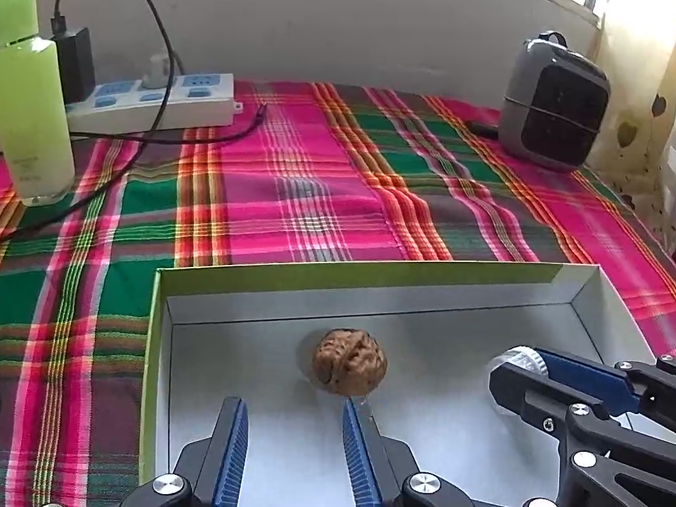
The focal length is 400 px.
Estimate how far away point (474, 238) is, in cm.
23.7
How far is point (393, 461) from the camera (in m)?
0.087
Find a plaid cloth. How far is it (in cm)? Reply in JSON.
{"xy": [327, 193], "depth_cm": 24.5}
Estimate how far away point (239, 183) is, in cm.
24.2
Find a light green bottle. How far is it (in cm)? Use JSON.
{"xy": [28, 97], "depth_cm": 16.8}
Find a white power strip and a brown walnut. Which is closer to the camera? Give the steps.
White power strip: pixel (152, 102), depth ≈ 27.7 cm
Brown walnut: pixel (350, 363), depth ≈ 14.3 cm
Depths: 14.3 < 27.7
Closer to the camera: brown walnut
